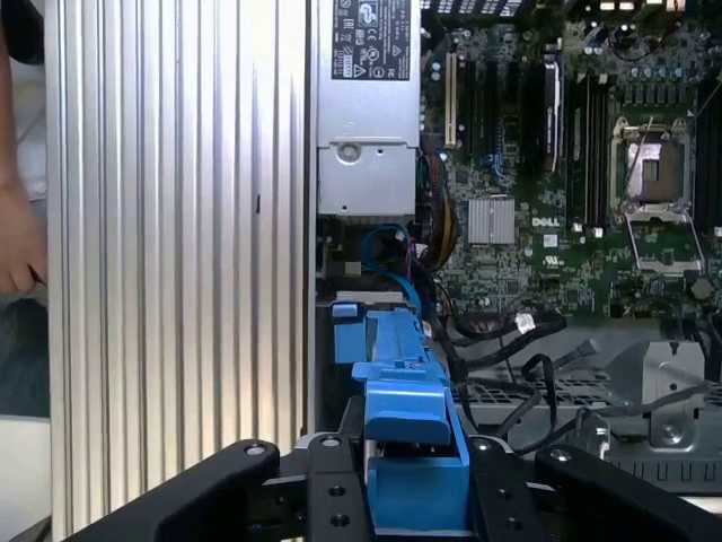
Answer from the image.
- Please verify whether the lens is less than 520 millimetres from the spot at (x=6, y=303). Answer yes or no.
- no
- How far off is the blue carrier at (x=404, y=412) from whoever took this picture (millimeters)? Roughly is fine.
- 108 millimetres
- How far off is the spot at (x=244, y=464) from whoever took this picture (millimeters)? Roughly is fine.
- 100 millimetres
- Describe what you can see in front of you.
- An open Dell computer chassis is on the right, with a green circuit board, a silver power supply and a tangle of dark cables. A ridged silver metal surface fills much of the left side, and part of a person's arm and hand shows at the far left edge. At the bottom, the black gripper fingers are on either side of a blue plastic part.
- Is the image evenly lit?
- No, the ridged metal surface on the left is bright while the area around the circuit board is darker.
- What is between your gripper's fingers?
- A blue plastic part
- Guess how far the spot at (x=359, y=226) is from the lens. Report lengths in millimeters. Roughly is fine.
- 362 millimetres
